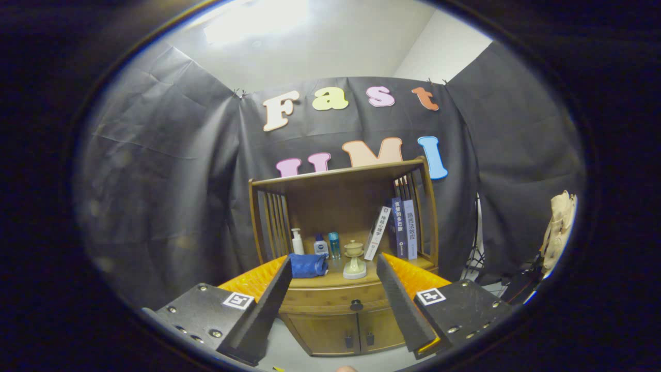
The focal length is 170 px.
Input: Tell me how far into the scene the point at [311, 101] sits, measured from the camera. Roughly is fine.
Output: ~94 cm.
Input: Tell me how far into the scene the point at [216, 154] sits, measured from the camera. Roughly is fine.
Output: ~72 cm.
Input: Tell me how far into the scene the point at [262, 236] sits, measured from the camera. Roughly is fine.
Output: ~48 cm.
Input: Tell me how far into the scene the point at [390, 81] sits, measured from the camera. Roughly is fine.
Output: ~94 cm.
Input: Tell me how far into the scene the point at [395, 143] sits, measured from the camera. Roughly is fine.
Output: ~86 cm.
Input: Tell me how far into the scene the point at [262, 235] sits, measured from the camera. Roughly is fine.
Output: ~48 cm.
